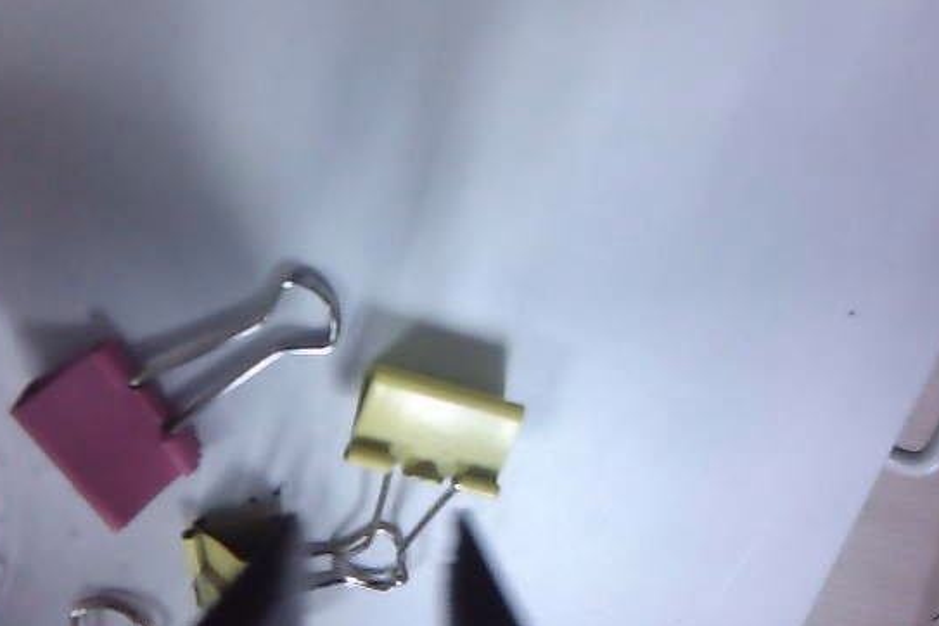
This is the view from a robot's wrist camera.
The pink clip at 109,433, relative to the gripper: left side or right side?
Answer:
left
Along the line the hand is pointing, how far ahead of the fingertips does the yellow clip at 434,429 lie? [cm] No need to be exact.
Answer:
around 3 centimeters
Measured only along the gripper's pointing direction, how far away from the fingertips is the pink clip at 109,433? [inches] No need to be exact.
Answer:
around 1 inch
